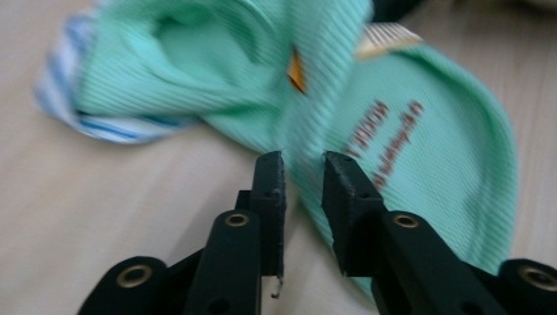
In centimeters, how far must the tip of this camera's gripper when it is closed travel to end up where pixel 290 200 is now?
2.0

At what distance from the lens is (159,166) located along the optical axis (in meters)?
0.139

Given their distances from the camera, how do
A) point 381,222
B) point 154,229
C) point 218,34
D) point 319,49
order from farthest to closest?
point 218,34 → point 154,229 → point 319,49 → point 381,222

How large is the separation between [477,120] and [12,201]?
234mm

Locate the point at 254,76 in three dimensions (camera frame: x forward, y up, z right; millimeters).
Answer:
(140, 40, -12)

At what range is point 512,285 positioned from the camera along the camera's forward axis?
0.055m

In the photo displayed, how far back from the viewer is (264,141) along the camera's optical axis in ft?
0.428

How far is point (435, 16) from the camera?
19.6 centimetres

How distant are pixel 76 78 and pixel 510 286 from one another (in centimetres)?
16.5

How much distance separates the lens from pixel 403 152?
0.485 ft

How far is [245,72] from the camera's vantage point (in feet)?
0.465

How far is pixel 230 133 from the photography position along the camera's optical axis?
137 millimetres

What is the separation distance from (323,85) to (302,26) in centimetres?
2.9

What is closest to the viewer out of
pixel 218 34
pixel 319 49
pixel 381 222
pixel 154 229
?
pixel 381 222

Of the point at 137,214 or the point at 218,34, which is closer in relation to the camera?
the point at 137,214

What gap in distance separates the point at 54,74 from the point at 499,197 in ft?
0.723

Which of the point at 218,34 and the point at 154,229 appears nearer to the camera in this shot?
the point at 154,229

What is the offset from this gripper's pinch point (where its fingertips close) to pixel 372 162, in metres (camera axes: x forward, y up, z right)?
(0.021, 0.005, 0.035)

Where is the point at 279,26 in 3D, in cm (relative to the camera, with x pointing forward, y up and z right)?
(13.2, 6.1, 0.0)

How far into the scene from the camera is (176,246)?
0.412 ft

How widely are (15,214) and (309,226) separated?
0.428 feet

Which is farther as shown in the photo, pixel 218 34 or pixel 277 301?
pixel 218 34

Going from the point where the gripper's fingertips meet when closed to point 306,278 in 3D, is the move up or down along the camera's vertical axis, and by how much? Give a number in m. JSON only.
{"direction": "down", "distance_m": 0.046}

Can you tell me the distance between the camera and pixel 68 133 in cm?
14.1

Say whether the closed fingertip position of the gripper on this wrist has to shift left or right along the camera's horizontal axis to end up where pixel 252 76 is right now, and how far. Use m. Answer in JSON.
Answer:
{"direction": "left", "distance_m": 0.022}

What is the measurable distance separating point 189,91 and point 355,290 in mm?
116

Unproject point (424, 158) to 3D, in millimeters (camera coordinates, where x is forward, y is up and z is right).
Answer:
(148, 0, 76)
